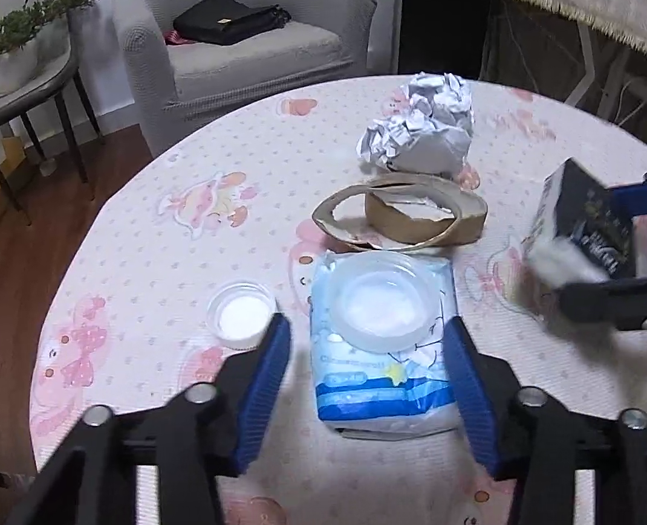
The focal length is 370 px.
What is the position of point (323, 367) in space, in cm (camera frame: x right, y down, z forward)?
(0.0, 3.6, 12.3)

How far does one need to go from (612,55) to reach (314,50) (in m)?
0.913

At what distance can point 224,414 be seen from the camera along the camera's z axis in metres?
0.075

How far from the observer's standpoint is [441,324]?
130mm

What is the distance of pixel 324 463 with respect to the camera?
11.8cm

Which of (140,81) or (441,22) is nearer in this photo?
(140,81)

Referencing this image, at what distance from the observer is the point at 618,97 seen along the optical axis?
2.524 ft

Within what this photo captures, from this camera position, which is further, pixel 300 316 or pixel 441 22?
pixel 441 22

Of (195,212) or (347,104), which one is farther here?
(347,104)

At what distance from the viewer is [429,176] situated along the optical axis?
18.5cm

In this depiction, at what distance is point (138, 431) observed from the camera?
0.227ft

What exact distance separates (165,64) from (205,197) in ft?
2.427

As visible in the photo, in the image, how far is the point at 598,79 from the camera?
838 mm

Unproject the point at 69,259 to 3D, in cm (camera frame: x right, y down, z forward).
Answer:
(-74.3, 1.0, 90.1)

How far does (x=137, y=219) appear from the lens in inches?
8.06

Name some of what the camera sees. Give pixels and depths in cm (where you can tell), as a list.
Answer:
- round table (367, 524): 10.2 cm
- shallow clear plastic lid (383, 309)
- blue-and-white soft plastic pack (386, 373): 11.9 cm
- smaller clear round lid (240, 315)

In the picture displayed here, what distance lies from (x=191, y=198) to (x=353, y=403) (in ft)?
0.518

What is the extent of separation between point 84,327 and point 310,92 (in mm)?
256
